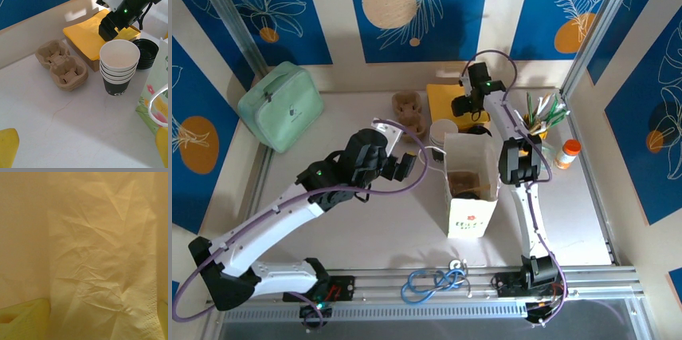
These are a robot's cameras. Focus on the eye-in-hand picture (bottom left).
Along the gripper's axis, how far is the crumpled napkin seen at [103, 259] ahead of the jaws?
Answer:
Still 1.9 centimetres.
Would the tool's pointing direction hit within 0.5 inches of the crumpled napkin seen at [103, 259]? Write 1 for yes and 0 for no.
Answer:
0
